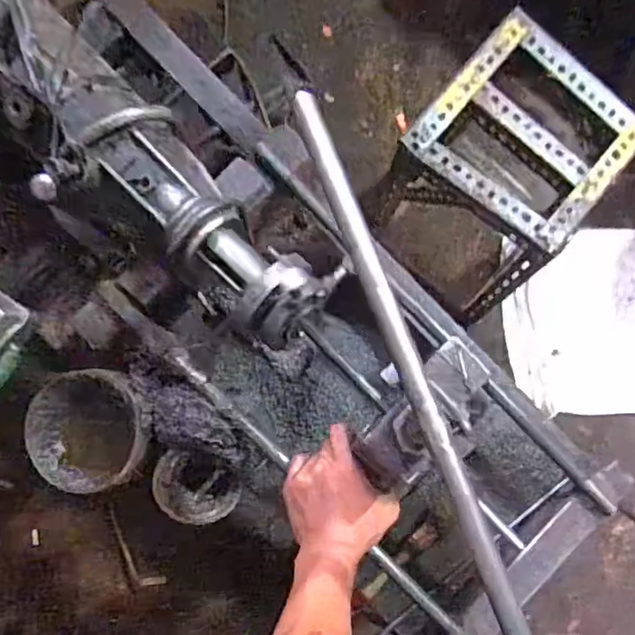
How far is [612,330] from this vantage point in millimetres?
1271

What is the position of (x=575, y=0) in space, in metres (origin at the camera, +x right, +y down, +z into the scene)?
(0.559, -0.649, 1.292)

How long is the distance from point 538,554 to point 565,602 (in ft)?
2.766

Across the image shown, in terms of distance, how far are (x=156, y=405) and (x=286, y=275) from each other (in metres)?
0.208

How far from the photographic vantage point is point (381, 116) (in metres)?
1.462

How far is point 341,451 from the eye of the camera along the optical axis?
517mm

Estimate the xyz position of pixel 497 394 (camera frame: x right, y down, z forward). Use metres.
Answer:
(0.188, 0.082, 0.564)

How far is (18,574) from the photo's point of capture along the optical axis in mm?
1186

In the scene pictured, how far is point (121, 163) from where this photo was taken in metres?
0.554

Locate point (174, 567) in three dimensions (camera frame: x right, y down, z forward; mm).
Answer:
(-310, 560, 1231)

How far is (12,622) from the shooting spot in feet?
3.591

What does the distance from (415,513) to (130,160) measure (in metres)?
0.430

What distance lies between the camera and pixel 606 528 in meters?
1.159

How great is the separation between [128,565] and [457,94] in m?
1.086

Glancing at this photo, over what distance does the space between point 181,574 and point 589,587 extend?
93.7cm

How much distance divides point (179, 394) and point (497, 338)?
35.83 inches

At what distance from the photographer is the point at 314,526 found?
1.617 feet

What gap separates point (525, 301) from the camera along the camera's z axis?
49.88 inches
